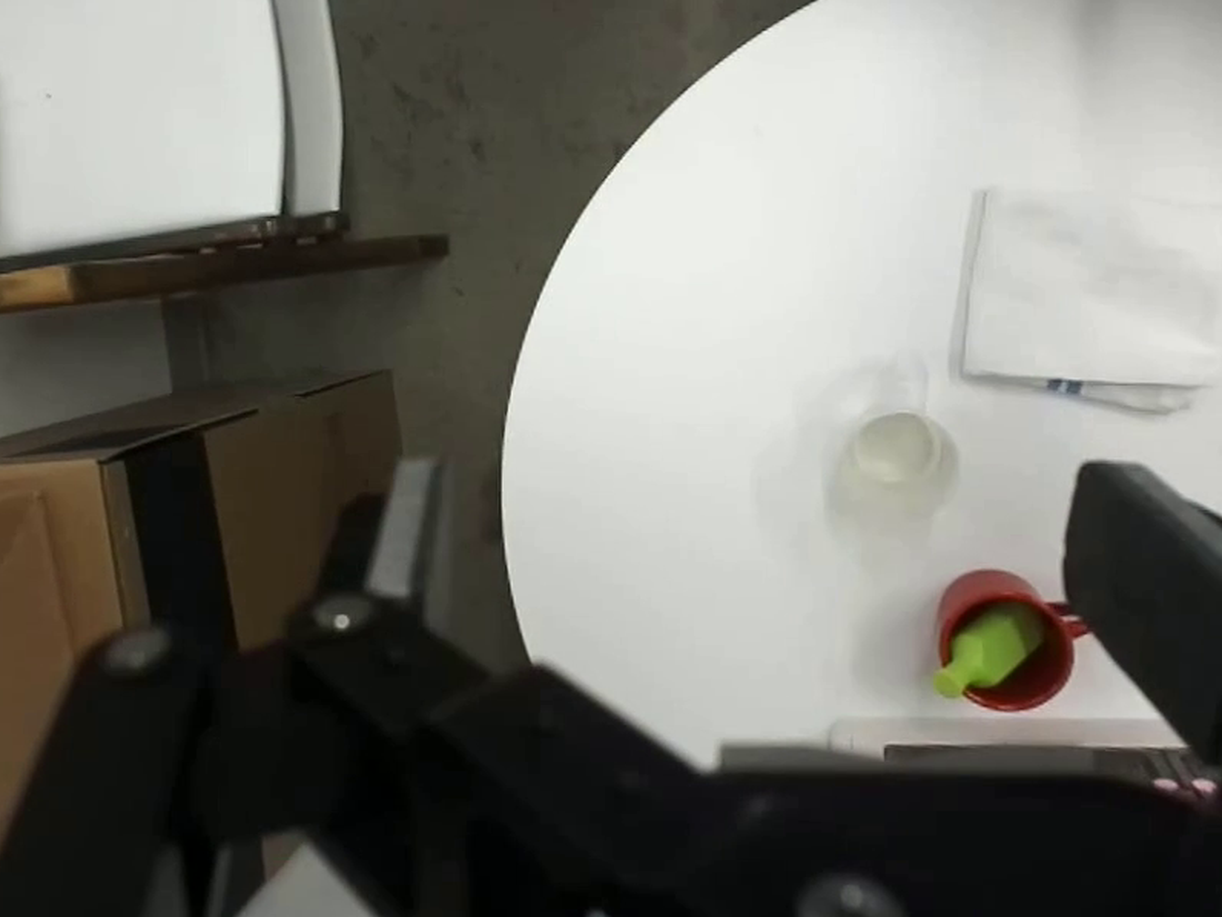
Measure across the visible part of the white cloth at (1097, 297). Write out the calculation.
Physical span ≈ 14.9 cm
Edge pixels: (1088, 398), (1107, 193)
Apparent span = √((1107 - 1088)² + (398 - 193)²) = 206 px
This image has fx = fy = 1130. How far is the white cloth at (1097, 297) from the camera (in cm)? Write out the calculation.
Depth = focal length · physical span / apparent span = 1130 · 14.9 / 206 = 81.7 cm
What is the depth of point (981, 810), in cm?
9.2
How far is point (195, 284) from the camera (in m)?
1.115
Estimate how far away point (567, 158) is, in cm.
154.3
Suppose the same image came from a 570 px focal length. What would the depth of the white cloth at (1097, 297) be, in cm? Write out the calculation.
Depth = focal length · physical span / apparent span = 570 · 14.9 / 206 = 41.2 cm
